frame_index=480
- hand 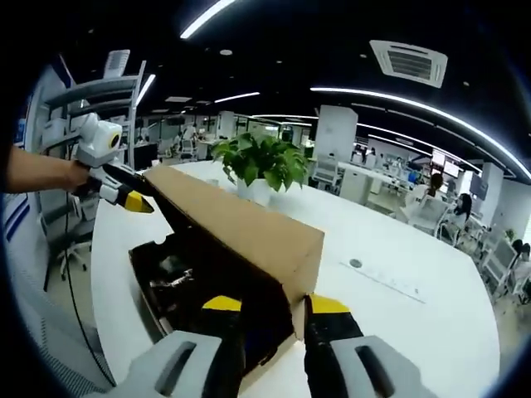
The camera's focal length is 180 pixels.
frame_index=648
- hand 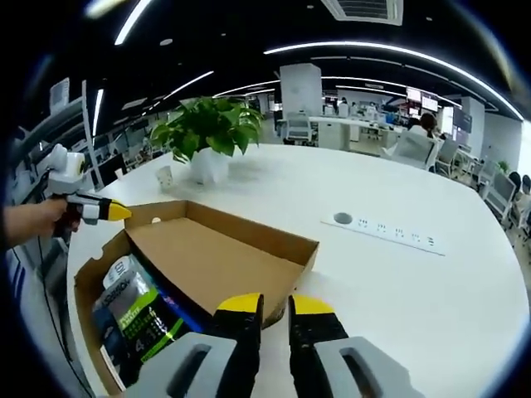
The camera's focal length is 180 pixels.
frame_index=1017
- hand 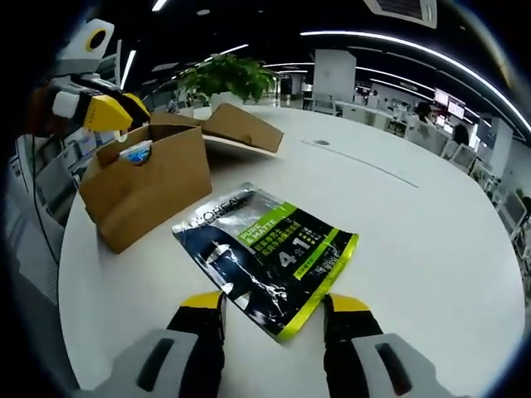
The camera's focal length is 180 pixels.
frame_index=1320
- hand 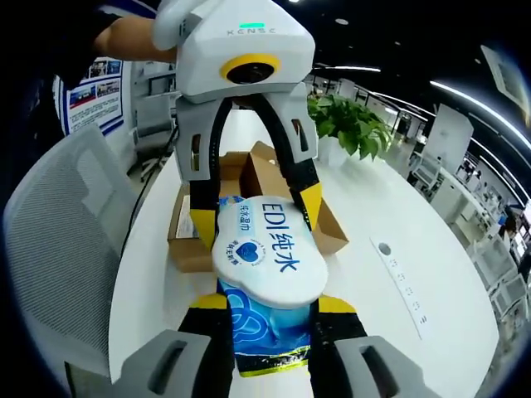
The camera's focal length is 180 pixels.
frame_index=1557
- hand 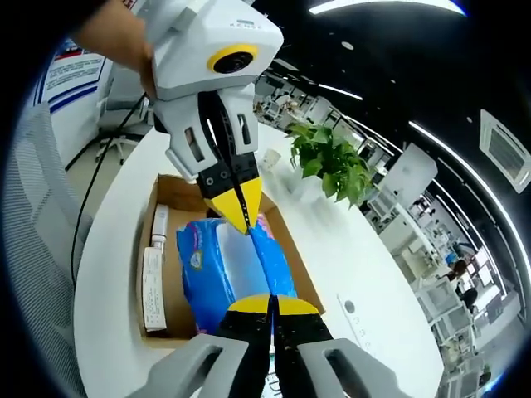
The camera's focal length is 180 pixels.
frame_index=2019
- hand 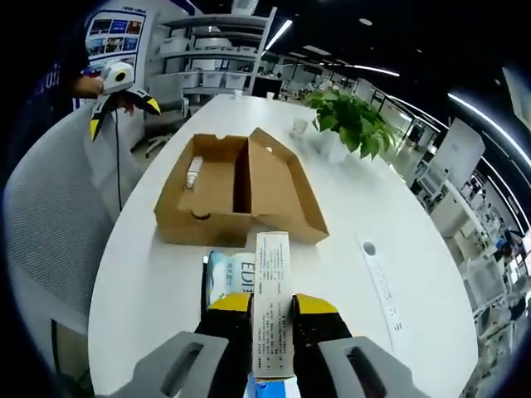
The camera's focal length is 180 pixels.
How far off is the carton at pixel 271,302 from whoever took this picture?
Somewhere near 0.3 feet.
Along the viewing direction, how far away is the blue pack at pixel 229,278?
I'd say 0.7 feet.
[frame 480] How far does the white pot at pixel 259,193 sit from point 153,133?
approx 21.9 feet
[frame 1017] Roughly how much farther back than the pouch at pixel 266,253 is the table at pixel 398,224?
Close to 0.1 feet.
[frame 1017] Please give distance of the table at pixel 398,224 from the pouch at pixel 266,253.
Best guess: 0.6 feet.
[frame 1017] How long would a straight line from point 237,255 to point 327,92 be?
It comes to 18.2 feet.
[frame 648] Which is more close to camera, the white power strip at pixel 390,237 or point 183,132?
The nearer one is the white power strip at pixel 390,237.
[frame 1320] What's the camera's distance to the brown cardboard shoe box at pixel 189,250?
Estimated at 0.7 feet.
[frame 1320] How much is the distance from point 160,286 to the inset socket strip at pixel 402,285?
Around 1.6 feet.
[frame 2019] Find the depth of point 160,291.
I'd estimate 0.7 feet.
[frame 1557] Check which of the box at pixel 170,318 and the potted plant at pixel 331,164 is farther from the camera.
Farther: the potted plant
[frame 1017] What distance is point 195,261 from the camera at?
Close to 0.5 feet.
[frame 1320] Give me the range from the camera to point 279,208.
Somewhere near 0.5 feet.
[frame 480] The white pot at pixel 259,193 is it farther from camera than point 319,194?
No
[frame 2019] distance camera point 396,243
Approximately 1.4 feet.
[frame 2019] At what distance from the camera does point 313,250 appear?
I'd say 1.1 feet.
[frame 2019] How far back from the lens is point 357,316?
Its depth is about 0.9 feet.
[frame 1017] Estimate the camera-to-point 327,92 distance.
It's roughly 13.4 feet from the lens.
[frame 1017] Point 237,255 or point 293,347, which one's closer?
Point 293,347 is closer.
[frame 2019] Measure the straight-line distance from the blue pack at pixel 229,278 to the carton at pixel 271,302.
Just about 0.4 feet.
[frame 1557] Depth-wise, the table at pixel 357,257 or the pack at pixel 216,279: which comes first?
Going with the pack.
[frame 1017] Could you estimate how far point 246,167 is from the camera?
Around 0.9 feet.
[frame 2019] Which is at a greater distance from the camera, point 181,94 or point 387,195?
It's point 181,94.
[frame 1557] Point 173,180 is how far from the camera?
The camera is 1.0 feet from point 173,180.
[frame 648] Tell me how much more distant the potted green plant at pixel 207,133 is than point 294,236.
0.7 feet, approximately.
